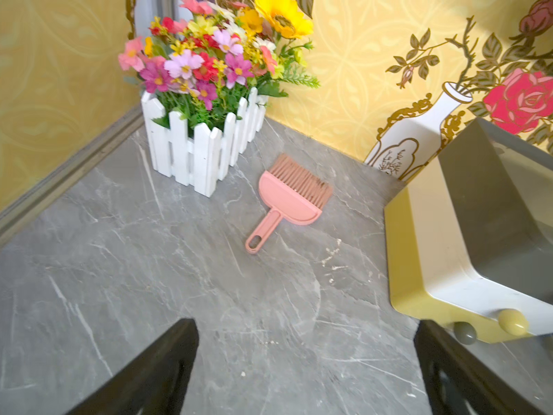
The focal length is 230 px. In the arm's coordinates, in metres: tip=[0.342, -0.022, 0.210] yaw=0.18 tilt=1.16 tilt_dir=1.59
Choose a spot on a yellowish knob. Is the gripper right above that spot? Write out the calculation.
Yellowish knob: at (513, 322)
Where the gripper would land: (235, 371)
Error right in the picture ≈ 0.304 m
Error up in the picture ≈ 0.044 m
Picture right, in the arm's axes = (cos(yaw), sin(yaw)) = (cos(0.18), sin(0.18)) = (0.984, 0.179)
Picture up, in the arm's axes = (-sin(yaw), cos(yaw)) = (-0.179, 0.984)
Move = error right * picture right + error up * picture up = 0.304 * (0.984, 0.179) + 0.044 * (-0.179, 0.984) = (0.291, 0.098) m
Target = tip + move = (0.342, -0.022) + (0.291, 0.098) = (0.633, 0.076) m
Length of the move = sqrt(0.291^2 + 0.098^2) = 0.307 m
Lined up (within 0.02 m)? 0.307 >= 0.02, so no
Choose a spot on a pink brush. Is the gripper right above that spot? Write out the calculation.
Pink brush: at (294, 192)
Where the gripper would land: (235, 371)
Error right in the picture ≈ 0.058 m
Error up in the picture ≈ 0.242 m
Picture right, in the arm's axes = (cos(yaw), sin(yaw)) = (cos(0.18), sin(0.18)) = (0.984, 0.179)
Picture up, in the arm's axes = (-sin(yaw), cos(yaw)) = (-0.179, 0.984)
Move = error right * picture right + error up * picture up = 0.058 * (0.984, 0.179) + 0.242 * (-0.179, 0.984) = (0.014, 0.249) m
Target = tip + move = (0.342, -0.022) + (0.014, 0.249) = (0.356, 0.227) m
Length of the move = sqrt(0.014^2 + 0.249^2) = 0.249 m
Lined up (within 0.02 m)? 0.249 >= 0.02, so no
